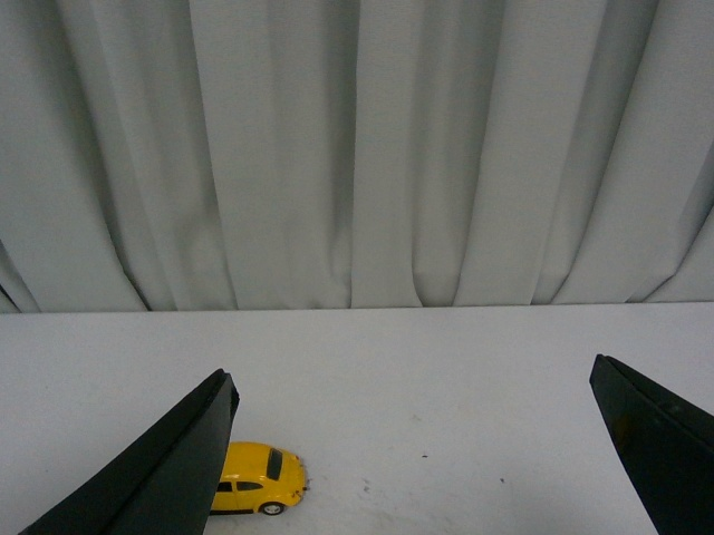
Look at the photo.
Can you tell if the yellow beetle toy at (259,479) is more than 0.52 m away from the camera?
Answer: Nope
Distance of pixel (687,337) from the lens? Measure in m. Leave out the unit.
Answer: 0.510
What's the camera's distance to pixel (500,350)? Measure in m. Leave out the unit.
Answer: 0.497
